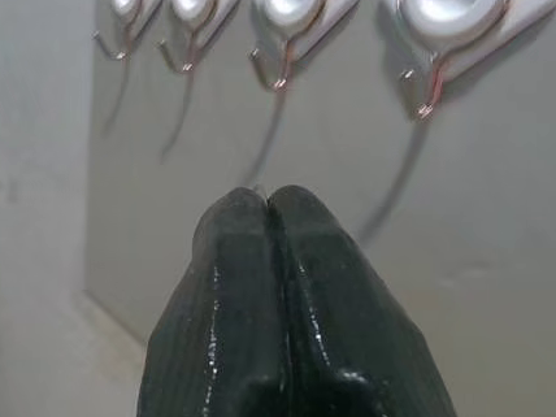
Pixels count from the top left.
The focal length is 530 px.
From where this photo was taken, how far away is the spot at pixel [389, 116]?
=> 17.8 cm.
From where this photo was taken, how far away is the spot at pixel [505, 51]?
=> 15.0 cm.
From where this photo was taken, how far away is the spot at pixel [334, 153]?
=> 19.7 cm.
